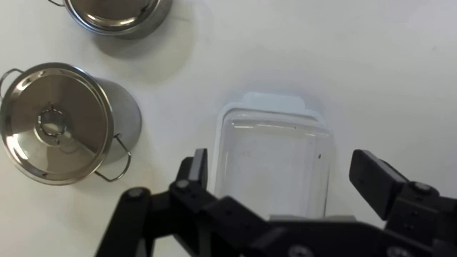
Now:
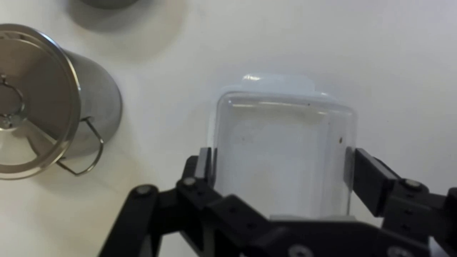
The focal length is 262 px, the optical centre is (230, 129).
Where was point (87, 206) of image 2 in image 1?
[113, 206]
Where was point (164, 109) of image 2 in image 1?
[177, 123]
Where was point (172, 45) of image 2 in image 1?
[183, 68]
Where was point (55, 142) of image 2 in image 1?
[94, 155]
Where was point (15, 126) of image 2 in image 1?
[62, 143]
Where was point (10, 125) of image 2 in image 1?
[58, 142]
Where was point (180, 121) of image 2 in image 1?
[191, 133]
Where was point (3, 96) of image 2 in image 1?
[52, 119]
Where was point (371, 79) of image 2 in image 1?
[353, 95]
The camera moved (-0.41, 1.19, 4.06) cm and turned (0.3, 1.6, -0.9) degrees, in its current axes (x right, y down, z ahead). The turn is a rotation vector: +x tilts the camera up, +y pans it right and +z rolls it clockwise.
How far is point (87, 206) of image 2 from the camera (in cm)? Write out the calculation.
Same point in image 1: (113, 206)
Lens distortion: small
With the camera's turn undone = (113, 206) rotated by (-0.3, -1.6, 0.9) degrees = (103, 207)
Shift in x = 103 - 87 = 16 px
Pixels from centre = 103 - 230 = -127 px
Depth = (focal length × move right - pixels from centre × move ahead) / shift = (262 × (-0.41) - (-127) × 4.06) / 16 = (-107.42 - (-515.62)) / 16 = 408.2 / 16 = 25.5 cm
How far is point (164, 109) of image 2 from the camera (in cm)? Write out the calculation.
Same point in image 1: (177, 123)
Lens distortion: small
With the camera's turn undone = (177, 123) rotated by (-0.3, -1.6, 0.9) degrees = (169, 123)
Shift in y = 123 - 109 = 14 px
Pixels from centre = 123 - 129 = -6 px
Depth = (focal length × move down - pixels from centre × move ahead) / shift = (262 × 1.19 - (-6) × 4.06) / 14 = (311.78 - (-24.36)) / 14 = 336.14 / 14 = 24.0 cm
